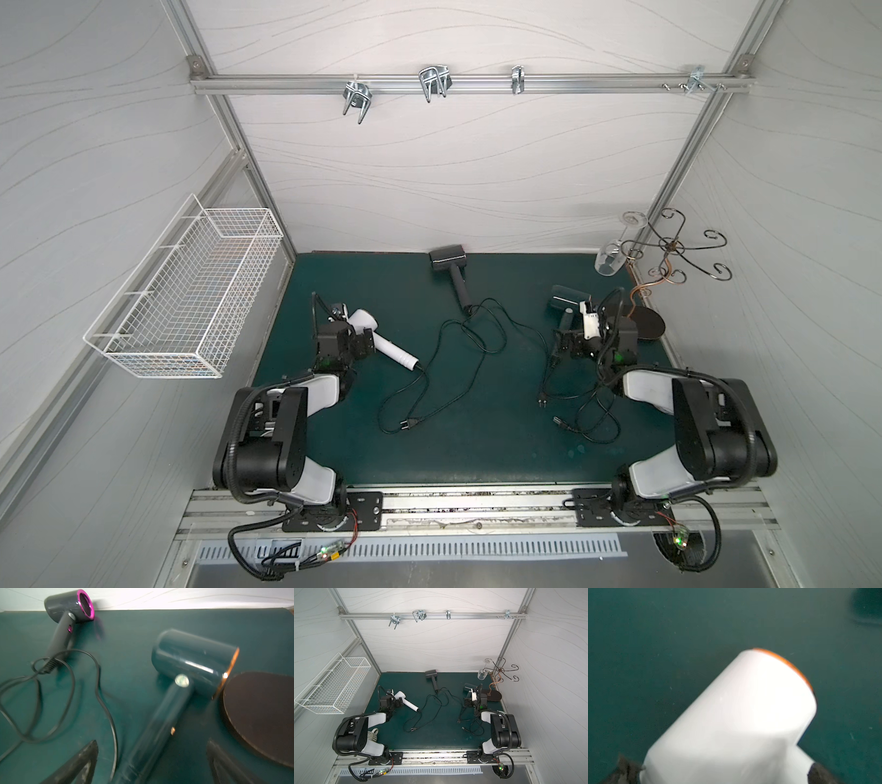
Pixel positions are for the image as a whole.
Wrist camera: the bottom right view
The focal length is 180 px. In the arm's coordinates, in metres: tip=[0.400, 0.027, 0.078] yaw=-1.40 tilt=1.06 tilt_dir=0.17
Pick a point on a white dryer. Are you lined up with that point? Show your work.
White dryer: at (730, 725)
Spot straight below the gripper: (720, 773)
Error right in the picture ≈ 0.006 m
Error up in the picture ≈ 0.021 m
Picture right, in the arm's axes = (cos(yaw), sin(yaw)) = (cos(-1.40), sin(-1.40)) = (0.170, -0.985)
Picture up, in the arm's axes = (-sin(yaw), cos(yaw)) = (0.985, 0.170)
Move = error right × picture right + error up × picture up = 0.006 × (0.170, -0.985) + 0.021 × (0.985, 0.170) = (0.022, -0.002) m
New position = tip + move = (0.400, 0.027) + (0.022, -0.002) = (0.422, 0.025) m
Distance to move = √(0.022² + (-0.002)²) = 0.022 m
Lined up (within 0.02 m)? 0.022 ≥ 0.02, so no
